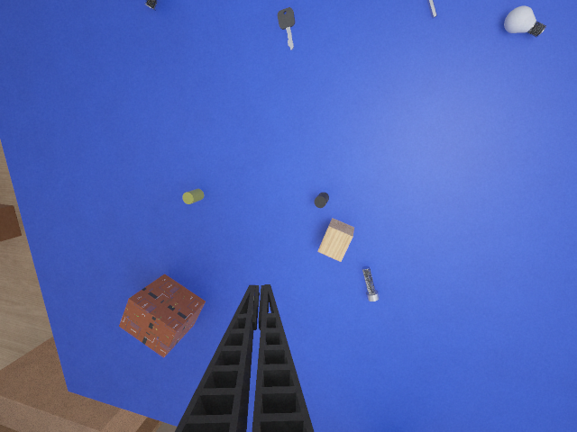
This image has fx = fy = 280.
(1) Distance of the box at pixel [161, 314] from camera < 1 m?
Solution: yes
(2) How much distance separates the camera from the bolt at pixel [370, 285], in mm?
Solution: about 421 mm
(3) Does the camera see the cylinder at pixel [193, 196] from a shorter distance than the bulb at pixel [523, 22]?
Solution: no
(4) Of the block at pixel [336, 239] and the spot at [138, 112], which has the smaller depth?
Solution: the block at pixel [336, 239]
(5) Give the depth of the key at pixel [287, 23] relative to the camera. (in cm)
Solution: about 36.5 cm
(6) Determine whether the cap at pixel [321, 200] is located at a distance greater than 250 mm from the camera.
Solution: yes
